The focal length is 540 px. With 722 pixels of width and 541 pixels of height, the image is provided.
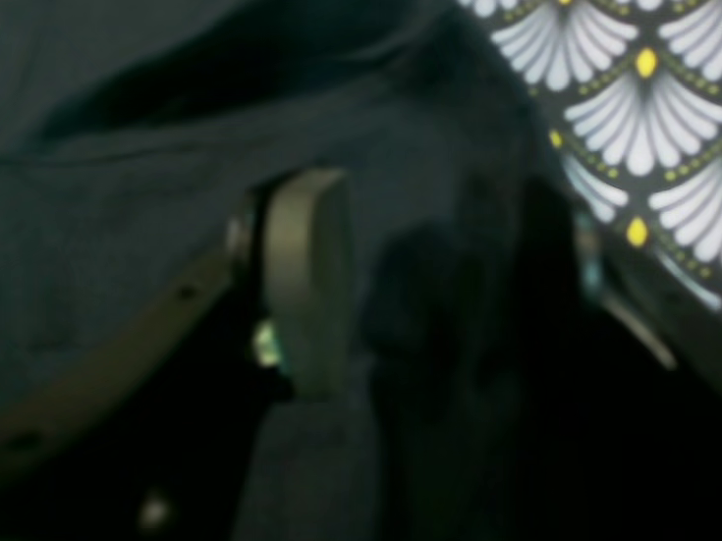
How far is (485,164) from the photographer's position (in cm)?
11.1

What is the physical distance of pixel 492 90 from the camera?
0.378 ft

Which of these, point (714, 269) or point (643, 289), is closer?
point (643, 289)

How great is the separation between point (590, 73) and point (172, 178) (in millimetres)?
105

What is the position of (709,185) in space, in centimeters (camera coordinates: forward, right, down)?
(10.4, 7.4, -1.8)

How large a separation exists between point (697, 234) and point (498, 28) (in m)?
0.07

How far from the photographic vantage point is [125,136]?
0.477 feet

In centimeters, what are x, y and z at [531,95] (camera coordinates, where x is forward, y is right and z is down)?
(11.9, 4.0, -4.0)

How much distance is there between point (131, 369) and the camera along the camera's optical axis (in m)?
0.07

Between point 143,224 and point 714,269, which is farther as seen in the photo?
point 143,224

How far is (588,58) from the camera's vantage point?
12.1 centimetres

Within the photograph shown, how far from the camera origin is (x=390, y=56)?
0.405ft

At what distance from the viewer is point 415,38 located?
4.78 inches

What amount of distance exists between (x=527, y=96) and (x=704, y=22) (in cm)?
4.3

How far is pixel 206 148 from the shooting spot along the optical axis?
13.8 cm

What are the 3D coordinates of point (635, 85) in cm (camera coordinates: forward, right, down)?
(11.5, 6.3, -4.2)

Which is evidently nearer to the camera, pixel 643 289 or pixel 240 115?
pixel 643 289

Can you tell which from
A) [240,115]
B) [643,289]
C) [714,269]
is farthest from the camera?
[240,115]

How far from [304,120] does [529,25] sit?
61 mm

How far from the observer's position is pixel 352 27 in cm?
12.5

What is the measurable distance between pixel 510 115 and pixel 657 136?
0.110 feet

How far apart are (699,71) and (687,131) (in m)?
0.01

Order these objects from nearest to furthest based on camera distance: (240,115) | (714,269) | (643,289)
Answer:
(643,289)
(714,269)
(240,115)
